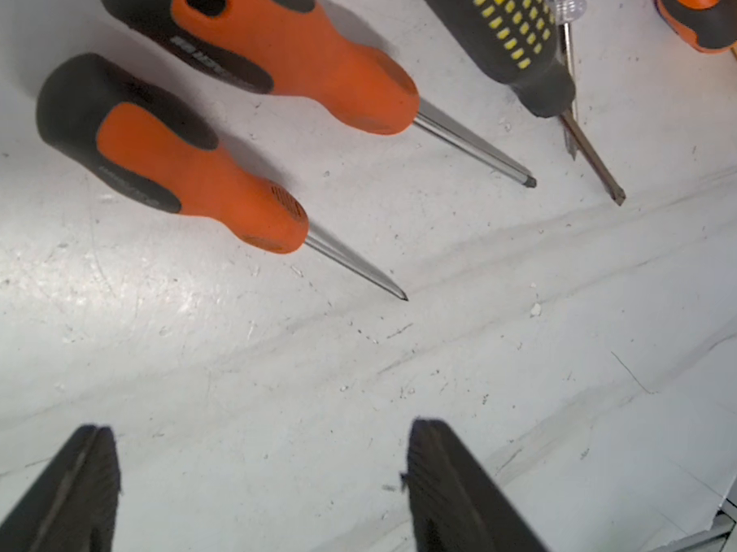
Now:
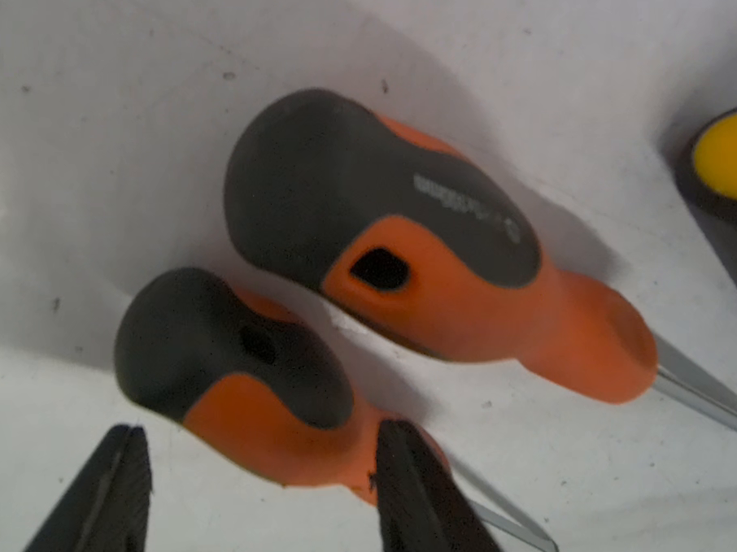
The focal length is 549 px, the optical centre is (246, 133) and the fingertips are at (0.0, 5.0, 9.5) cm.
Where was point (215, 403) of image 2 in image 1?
[113, 124]
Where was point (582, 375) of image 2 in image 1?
[365, 103]
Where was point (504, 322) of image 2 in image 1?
[296, 37]
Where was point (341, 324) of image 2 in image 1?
[204, 100]
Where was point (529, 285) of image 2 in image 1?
[308, 14]
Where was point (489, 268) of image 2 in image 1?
out of view
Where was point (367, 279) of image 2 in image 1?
[198, 8]
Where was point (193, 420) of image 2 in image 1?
[99, 141]
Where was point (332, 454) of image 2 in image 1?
[207, 169]
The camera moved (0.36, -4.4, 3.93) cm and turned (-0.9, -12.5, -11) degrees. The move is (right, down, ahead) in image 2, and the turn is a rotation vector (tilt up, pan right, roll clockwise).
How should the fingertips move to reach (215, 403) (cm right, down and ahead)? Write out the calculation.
In image 1: (113, 124)
Lens distortion: small
Without the rotation = (113, 124) rotated by (0.9, 12.5, 11) degrees = (239, 103)
Parallax in y = 103 - 403 = -300 px
Pixels from centre = 103 - 133 = -30 px
Depth = (focal length * move down - pixels from centre * move ahead) / parallax = (549 * (-4.4) - (-30) * 3.93) / (-300) = (-2415.6 - (-117.9)) / (-300) = -2297.7 / (-300) = 7.7 cm
Right of the camera ≈ -0.4 cm
Down from the camera ≈ 3.5 cm
Offset = (right, down, depth) - fingertips = (-0.4, 3.5, 7.7) - (0.0, 5.0, 9.5) = (-0.4, -1.5, -1.8) cm
Would closing now pinch that exact spot? no
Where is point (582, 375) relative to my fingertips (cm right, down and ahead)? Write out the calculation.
In image 1: (365, 103)
Lens distortion: small
Without the rotation = (365, 103) rotated by (0.9, 12.5, 11) degrees = (503, 129)
Parallax in y = 129 - 375 = -246 px
Pixels from centre = 129 - 133 = -4 px
Depth = (focal length * move down - pixels from centre * move ahead) / parallax = (549 * (-4.4) - (-4) * 3.93) / (-246) = (-2415.6 - (-15.72)) / (-246) = -2399.88 / (-246) = 9.8 cm
Right of the camera ≈ 5.9 cm
Down from the camera ≈ 4.0 cm
Offset = (right, down, depth) - fingertips = (5.9, 4.0, 9.8) - (0.0, 5.0, 9.5) = (5.9, -1.0, 0.3) cm
Would closing now pinch that exact spot? no
